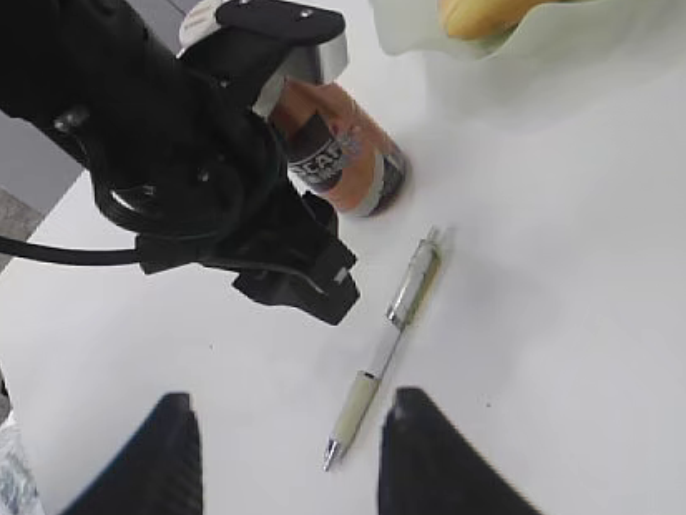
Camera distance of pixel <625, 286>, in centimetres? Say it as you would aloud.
Thirty-nine centimetres

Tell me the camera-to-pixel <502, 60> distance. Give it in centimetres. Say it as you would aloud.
Fifty-one centimetres

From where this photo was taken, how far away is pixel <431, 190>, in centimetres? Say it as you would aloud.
Fifty centimetres

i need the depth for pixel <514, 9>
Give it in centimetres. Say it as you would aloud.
Forty-nine centimetres

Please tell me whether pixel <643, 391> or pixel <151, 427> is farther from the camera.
Pixel <643, 391>

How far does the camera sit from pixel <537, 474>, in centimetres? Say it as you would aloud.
Thirty-seven centimetres

